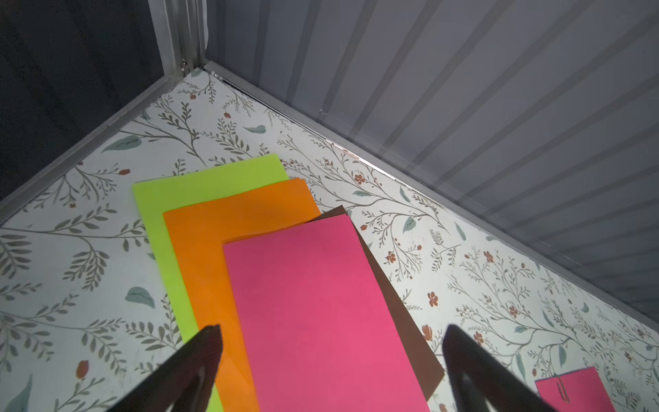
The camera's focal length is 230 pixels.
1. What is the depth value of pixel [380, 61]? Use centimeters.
approx. 28.9cm
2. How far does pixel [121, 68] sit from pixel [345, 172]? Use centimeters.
approx. 28.7cm
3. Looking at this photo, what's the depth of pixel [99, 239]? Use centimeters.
approx. 19.3cm
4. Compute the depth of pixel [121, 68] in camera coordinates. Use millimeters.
approx. 261mm
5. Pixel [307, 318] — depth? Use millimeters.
approx. 224mm
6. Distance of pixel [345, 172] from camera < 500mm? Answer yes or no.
yes
